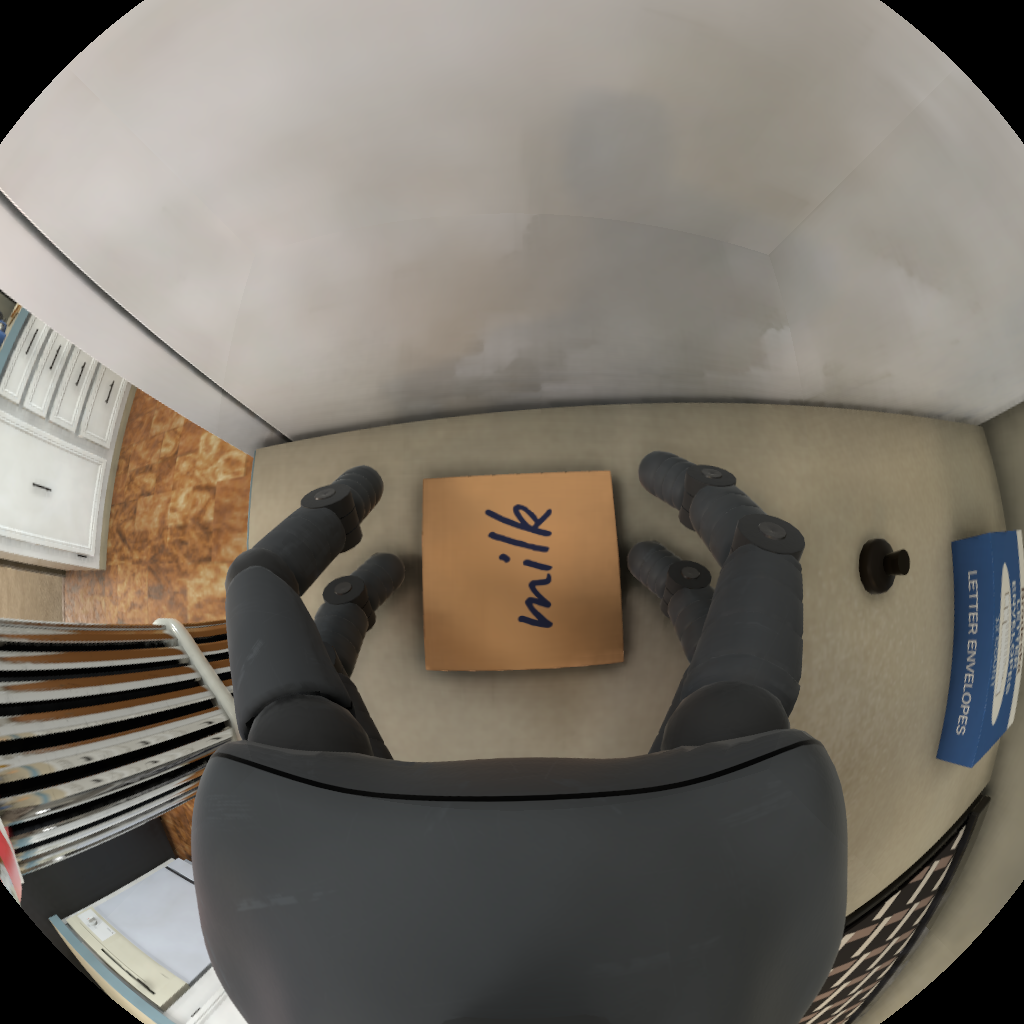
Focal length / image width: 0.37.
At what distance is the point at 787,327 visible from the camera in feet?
0.350

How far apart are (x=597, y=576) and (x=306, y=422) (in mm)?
146

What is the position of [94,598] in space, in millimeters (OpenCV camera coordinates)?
(-2136, 442, 1052)

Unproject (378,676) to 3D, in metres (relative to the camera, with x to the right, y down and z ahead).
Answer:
(-0.056, 0.069, 0.144)

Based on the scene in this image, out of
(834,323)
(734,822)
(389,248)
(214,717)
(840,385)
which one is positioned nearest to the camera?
(734,822)

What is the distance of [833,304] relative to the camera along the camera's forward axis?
8.8cm

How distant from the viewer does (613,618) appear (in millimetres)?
137

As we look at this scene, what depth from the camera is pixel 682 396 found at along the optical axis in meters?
0.166

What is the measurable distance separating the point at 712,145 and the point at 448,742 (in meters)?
0.209

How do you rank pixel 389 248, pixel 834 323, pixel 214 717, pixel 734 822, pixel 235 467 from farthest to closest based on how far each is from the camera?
pixel 235 467 → pixel 214 717 → pixel 834 323 → pixel 389 248 → pixel 734 822

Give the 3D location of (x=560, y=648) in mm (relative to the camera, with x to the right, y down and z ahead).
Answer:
(18, 51, 135)

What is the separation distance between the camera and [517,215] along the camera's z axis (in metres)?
0.070

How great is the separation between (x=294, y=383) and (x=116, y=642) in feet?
1.624

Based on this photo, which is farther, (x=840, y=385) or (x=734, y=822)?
(x=840, y=385)

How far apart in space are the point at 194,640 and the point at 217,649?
0.140ft

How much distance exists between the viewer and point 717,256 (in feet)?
0.261

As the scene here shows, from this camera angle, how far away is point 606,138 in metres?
0.049

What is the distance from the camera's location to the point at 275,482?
0.535 feet

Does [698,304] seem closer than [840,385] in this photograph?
Yes

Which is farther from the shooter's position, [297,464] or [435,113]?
[297,464]

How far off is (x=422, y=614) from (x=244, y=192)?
0.153 metres

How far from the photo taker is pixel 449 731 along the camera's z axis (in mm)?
138

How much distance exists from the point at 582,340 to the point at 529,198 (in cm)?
6.2
